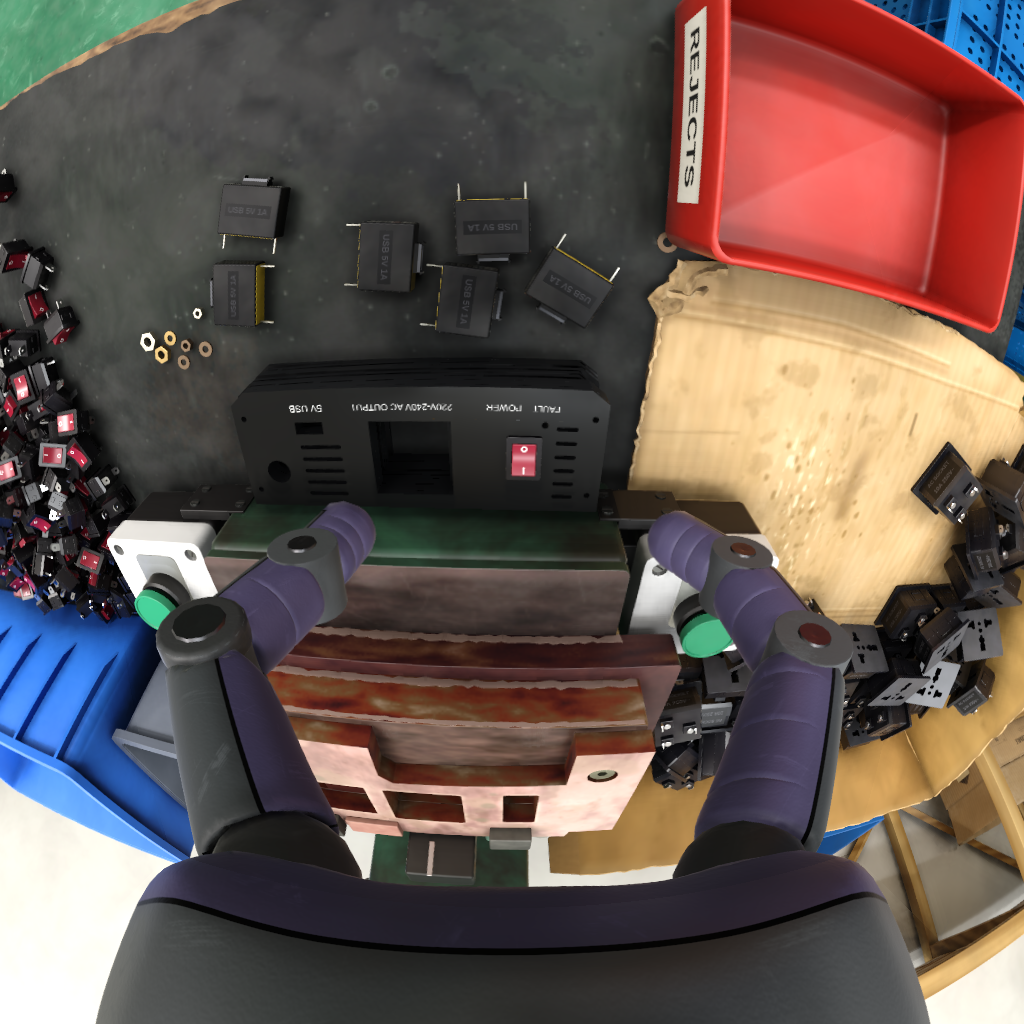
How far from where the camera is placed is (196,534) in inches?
8.84

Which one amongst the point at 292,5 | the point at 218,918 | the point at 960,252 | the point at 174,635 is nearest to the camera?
the point at 218,918

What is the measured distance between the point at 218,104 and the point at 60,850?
58.27 inches

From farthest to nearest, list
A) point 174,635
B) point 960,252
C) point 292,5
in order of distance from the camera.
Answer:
point 960,252 → point 292,5 → point 174,635

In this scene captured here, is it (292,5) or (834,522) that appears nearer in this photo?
(292,5)

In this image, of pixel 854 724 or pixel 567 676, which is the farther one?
pixel 854 724

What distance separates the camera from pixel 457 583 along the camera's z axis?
0.214 m

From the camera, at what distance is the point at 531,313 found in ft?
0.711

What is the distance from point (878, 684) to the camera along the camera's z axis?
1.061 feet

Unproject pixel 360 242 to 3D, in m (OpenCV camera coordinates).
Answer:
(-0.064, -0.114, 0.186)

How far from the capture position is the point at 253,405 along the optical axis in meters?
0.201

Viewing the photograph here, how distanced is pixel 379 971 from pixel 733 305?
250 mm

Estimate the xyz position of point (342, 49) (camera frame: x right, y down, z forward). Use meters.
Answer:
(-0.072, -0.196, 0.141)

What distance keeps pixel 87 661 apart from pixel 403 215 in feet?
1.318

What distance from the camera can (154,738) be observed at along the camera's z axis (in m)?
0.275

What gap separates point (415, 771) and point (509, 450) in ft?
0.524

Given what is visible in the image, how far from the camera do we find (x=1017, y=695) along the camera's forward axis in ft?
0.863

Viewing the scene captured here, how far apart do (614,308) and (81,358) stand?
307 mm

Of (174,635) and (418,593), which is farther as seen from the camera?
(418,593)

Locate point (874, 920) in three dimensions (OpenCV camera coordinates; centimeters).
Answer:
(3.4, 3.8, 2.7)

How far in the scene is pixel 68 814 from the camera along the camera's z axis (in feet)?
1.079

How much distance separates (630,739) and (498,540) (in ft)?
0.349

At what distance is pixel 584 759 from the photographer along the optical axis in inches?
7.74
